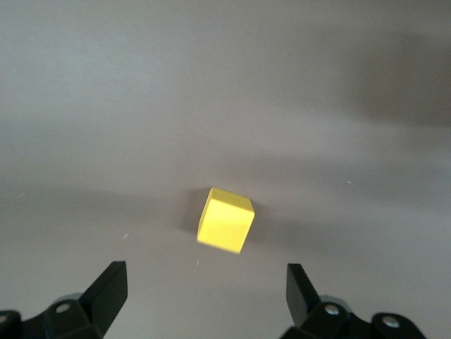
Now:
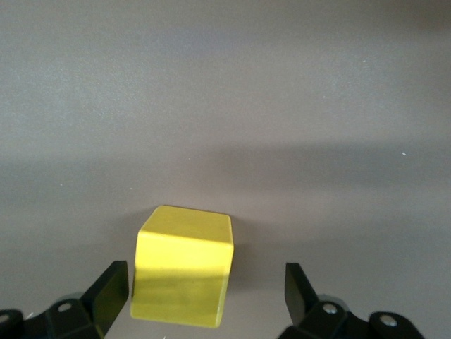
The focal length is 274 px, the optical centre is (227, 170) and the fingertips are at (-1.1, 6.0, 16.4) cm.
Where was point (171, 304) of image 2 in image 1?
[218, 237]
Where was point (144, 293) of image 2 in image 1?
[206, 229]
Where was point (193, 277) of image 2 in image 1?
[232, 226]
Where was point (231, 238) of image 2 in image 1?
[252, 209]
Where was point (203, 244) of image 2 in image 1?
[239, 210]
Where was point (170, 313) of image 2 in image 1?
[217, 241]
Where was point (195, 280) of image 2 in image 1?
[232, 227]
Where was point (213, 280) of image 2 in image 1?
[241, 229]
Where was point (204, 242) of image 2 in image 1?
[240, 209]
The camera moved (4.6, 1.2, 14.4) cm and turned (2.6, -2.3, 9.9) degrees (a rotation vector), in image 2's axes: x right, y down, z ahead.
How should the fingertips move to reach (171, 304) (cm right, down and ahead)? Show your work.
Match in image 1: (218, 237)
Lens distortion: small
Without the rotation = (218, 237) rotated by (-2.6, 2.3, -9.9) degrees = (242, 250)
Parallax in x = 242 - 171 = 71 px
Pixels from centre = 242 - 227 = 15 px
Depth = (focal length · move right - pixels from centre · move ahead) / parallax = (274 · 4.6 - 15 · 14.4) / 71 = (1260.4 - 216) / 71 = 1044.4 / 71 = 14.7 cm
Right of the camera = (x - centre x) · depth / focal length = (171 - 227) · 14.7 / 274 = -3.0 cm
Down from the camera = (y - centre y) · depth / focal length = (304 - 170) · 14.7 / 274 = 7.2 cm
Offset = (right, down, depth) - fingertips = (-3.0, 7.2, 14.7) - (-1.1, 6.0, 16.4) = (-1.9, 1.2, -1.7) cm
Would closing now pinch that exact spot? yes
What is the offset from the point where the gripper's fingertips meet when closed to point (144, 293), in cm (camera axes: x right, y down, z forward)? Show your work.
Match in image 1: (206, 229)
Lens distortion: small
Without the rotation = (206, 229) rotated by (-2.6, 2.3, -9.9) degrees = (228, 244)
Parallax in x = 228 - 144 = 84 px
Pixels from centre = 228 - 227 = 1 px
Depth = (focal length · move right - pixels from centre · move ahead) / parallax = (274 · 4.6 - 1 · 14.4) / 84 = (1260.4 - 14.4) / 84 = 1246 / 84 = 14.8 cm
Right of the camera = (x - centre x) · depth / focal length = (144 - 227) · 14.8 / 274 = -4.5 cm
Down from the camera = (y - centre y) · depth / focal length = (293 - 170) · 14.8 / 274 = 6.6 cm
Offset = (right, down, depth) - fingertips = (-4.5, 6.6, 14.8) - (-1.1, 6.0, 16.4) = (-3.4, 0.6, -1.6) cm
Would closing now pinch that exact spot? maybe
